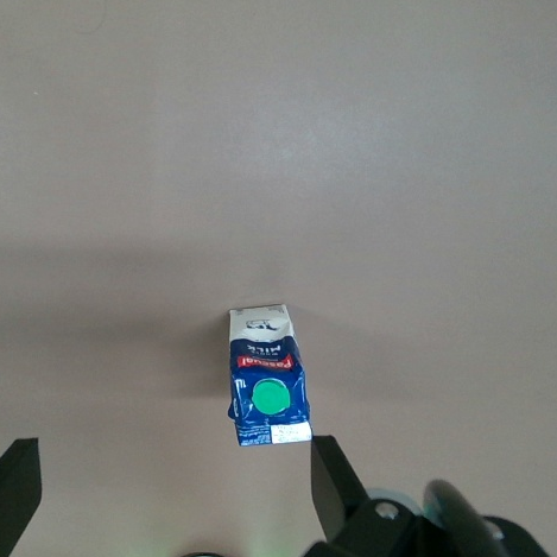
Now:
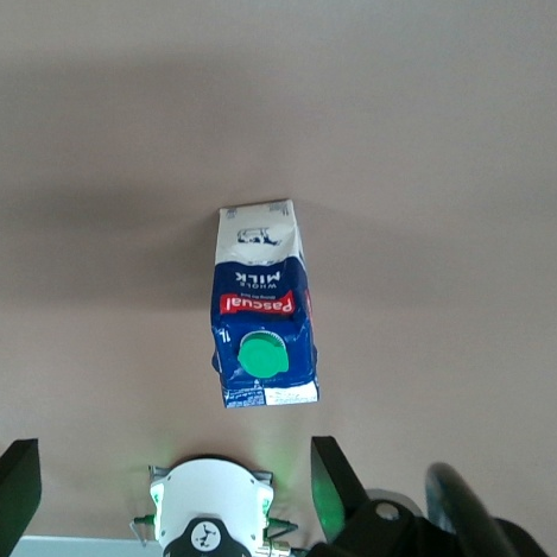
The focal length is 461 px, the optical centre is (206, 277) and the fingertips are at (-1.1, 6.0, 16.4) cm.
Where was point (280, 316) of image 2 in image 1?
[283, 369]
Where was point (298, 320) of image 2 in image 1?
[296, 371]
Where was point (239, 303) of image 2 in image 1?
[251, 361]
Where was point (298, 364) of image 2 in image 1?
[297, 402]
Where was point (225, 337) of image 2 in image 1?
[242, 384]
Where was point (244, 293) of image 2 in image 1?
[254, 356]
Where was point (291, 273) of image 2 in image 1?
[289, 345]
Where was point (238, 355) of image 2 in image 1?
[252, 397]
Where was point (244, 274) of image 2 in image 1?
[253, 346]
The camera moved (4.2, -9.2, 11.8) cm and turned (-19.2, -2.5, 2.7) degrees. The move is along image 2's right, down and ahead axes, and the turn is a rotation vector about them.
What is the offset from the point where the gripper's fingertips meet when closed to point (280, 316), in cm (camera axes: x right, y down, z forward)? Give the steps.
Match in image 1: (283, 369)
Lens distortion: small
Without the rotation = (283, 369) rotated by (19.2, 2.5, -2.7) degrees = (304, 209)
Parallax in y = 209 − 316 = -107 px
Pixels from centre = 209 − 277 = -68 px
Depth = (focal length × move down − pixels from centre × move ahead) ÷ parallax = (461 × (-9.2) − (-68) × 11.8) ÷ (-107) = (-4241.2 − (-802.4)) ÷ (-107) = -3438.8 ÷ (-107) = 32.1 cm
Right of the camera = (x − centre x) × depth ÷ focal length = (280 − 206) × 32.1 ÷ 461 = 5.2 cm
Down from the camera = (y − centre y) × depth ÷ focal length = (316 − 277) × 32.1 ÷ 461 = 2.7 cm
Offset = (right, down, depth) − fingertips = (5.2, 2.7, 32.1) − (-1.1, 6.0, 16.4) = (6.3, -3.3, 15.7) cm
Is that point where the fingertips would close? no
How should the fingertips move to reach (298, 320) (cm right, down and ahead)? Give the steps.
Match in image 1: (296, 371)
Lens distortion: small
Without the rotation = (296, 371) rotated by (19.2, 2.5, -2.7) degrees = (317, 210)
Parallax in y = 210 − 320 = -110 px
Pixels from centre = 210 − 277 = -67 px
Depth = (focal length × move down − pixels from centre × move ahead) ÷ parallax = (461 × (-9.2) − (-67) × 11.8) ÷ (-110) = (-4241.2 − (-790.6)) ÷ (-110) = -3450.6 ÷ (-110) = 31.4 cm
Right of the camera = (x − centre x) × depth ÷ focal length = (298 − 206) × 31.4 ÷ 461 = 6.3 cm
Down from the camera = (y − centre y) × depth ÷ focal length = (320 − 277) × 31.4 ÷ 461 = 2.9 cm
Offset = (right, down, depth) − fingertips = (6.3, 2.9, 31.4) − (-1.1, 6.0, 16.4) = (7.4, -3.1, 15.0) cm
Is that point where the fingertips would close? no
